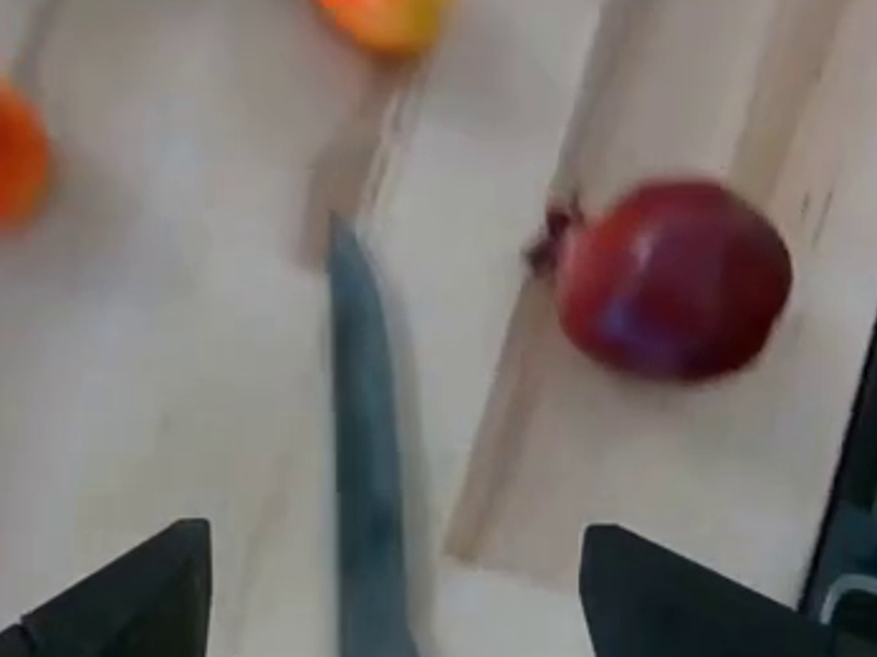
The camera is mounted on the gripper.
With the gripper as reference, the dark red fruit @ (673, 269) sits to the right.
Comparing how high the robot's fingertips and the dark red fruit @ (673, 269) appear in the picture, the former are lower.
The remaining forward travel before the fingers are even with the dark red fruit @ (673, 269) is 7.2 cm.
